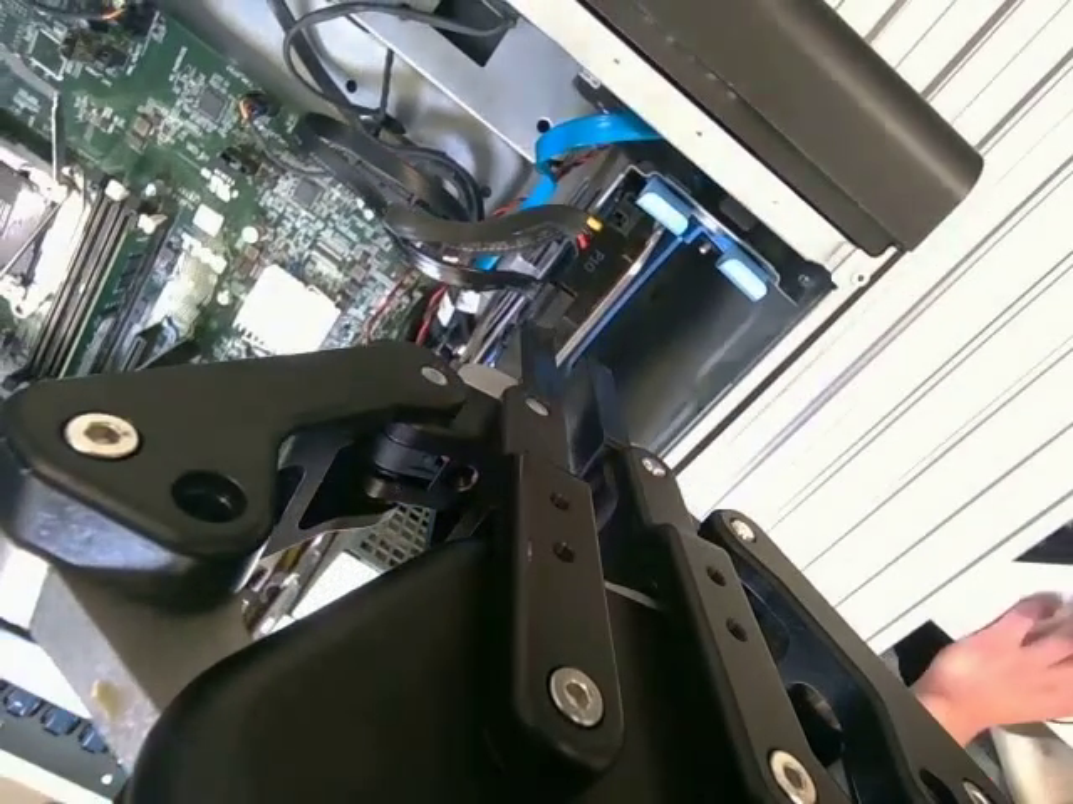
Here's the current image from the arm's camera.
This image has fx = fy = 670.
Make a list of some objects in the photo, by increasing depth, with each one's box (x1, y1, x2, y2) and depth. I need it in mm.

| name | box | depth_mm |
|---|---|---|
| blue flat cable | [476, 112, 661, 270] | 185 |
| black cable | [384, 204, 592, 255] | 185 |
| black cable | [268, 0, 377, 126] | 317 |
| black cable | [392, 146, 486, 221] | 321 |
| green motherboard | [0, 0, 417, 380] | 348 |

